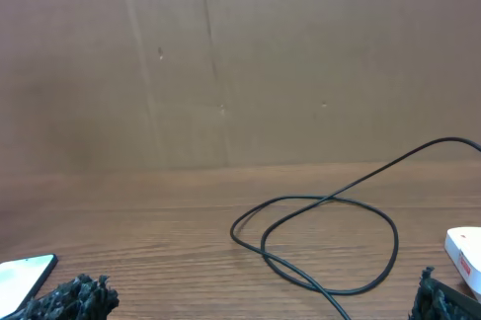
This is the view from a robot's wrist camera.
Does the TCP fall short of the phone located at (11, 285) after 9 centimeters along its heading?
Yes.

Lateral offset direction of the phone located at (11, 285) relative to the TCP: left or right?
Left.

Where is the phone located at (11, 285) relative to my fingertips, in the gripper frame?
29.7 centimeters to the left, then 20.2 centimeters down, then 21.3 centimeters forward.

